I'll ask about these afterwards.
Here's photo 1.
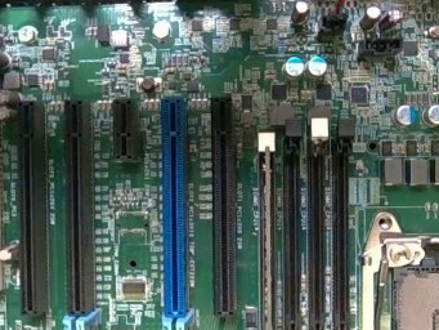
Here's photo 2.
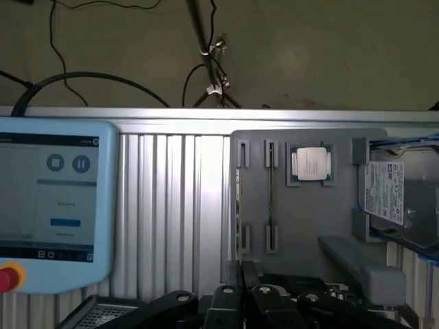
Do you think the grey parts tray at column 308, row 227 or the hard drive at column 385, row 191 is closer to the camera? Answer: The hard drive.
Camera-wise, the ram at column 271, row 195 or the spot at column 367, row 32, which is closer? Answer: The ram at column 271, row 195.
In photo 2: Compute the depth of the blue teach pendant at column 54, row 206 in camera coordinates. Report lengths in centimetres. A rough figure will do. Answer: Approx. 35 cm.
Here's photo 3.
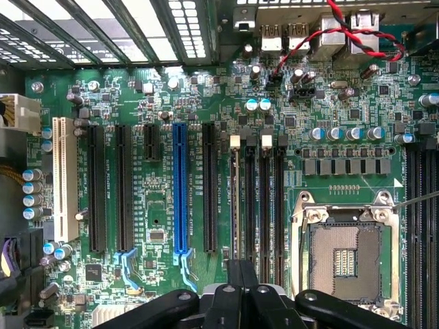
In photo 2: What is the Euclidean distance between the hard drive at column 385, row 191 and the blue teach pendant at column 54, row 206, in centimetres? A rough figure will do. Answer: Approx. 40 cm.
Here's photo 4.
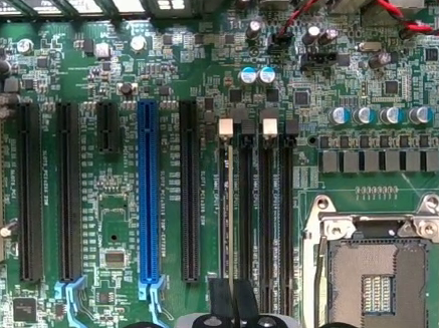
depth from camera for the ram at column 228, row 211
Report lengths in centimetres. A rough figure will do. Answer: Approx. 20 cm.
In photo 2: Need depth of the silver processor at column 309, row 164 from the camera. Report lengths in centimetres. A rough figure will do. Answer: Approx. 35 cm.
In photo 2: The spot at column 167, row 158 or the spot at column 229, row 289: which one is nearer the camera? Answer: The spot at column 229, row 289.
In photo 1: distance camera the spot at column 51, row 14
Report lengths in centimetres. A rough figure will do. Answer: Approx. 22 cm.
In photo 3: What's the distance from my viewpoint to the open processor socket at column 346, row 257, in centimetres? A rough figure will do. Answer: Approx. 19 cm.
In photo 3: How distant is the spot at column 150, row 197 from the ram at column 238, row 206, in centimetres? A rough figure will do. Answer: Approx. 6 cm.
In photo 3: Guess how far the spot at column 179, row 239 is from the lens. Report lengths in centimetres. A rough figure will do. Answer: Approx. 19 cm.
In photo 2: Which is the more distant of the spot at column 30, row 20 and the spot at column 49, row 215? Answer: The spot at column 30, row 20.
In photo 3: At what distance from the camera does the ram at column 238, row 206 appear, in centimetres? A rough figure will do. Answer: Approx. 19 cm.
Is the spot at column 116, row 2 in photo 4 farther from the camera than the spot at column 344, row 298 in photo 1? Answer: Nope.
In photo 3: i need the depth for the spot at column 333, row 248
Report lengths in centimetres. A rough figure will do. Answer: Approx. 19 cm.
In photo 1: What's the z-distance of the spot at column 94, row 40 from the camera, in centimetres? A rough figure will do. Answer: Approx. 22 cm.
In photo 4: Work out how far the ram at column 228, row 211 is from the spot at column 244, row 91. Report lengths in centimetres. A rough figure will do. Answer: Approx. 6 cm.
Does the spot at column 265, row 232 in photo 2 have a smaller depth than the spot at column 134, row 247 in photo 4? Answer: Nope.
